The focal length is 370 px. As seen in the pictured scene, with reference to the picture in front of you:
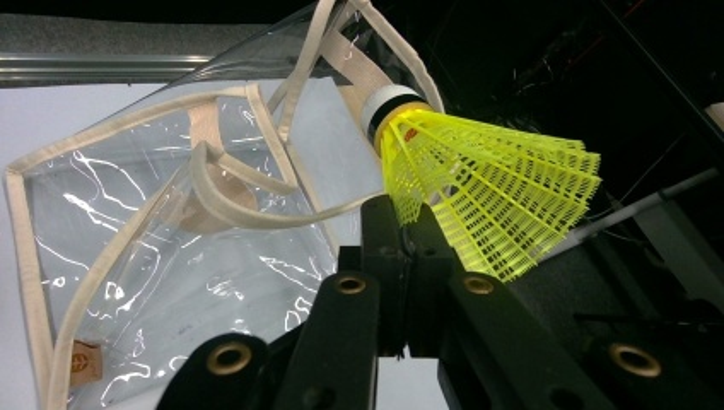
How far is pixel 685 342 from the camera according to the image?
823 mm

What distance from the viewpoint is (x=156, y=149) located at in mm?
356

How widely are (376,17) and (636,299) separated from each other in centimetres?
174.3

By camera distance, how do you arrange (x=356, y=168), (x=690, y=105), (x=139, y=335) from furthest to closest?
(x=690, y=105), (x=356, y=168), (x=139, y=335)

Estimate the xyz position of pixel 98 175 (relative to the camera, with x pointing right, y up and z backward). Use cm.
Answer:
(-23.3, 2.6, -32.6)

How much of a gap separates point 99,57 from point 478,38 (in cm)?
135.1

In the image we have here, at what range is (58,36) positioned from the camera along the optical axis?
112.5cm

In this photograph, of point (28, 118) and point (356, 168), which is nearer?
point (28, 118)

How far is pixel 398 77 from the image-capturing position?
0.297 meters

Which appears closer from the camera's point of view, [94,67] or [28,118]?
[28,118]

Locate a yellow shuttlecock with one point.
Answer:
(478, 192)

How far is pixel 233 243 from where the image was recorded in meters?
0.349

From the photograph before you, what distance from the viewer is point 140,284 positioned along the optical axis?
0.994ft

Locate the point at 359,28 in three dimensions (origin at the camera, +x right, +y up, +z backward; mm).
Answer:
(-2, 143, -300)

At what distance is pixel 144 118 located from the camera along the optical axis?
0.290 metres

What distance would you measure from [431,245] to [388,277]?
12mm

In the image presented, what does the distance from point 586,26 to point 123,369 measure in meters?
1.820

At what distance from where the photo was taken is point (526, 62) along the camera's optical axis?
153.5 cm
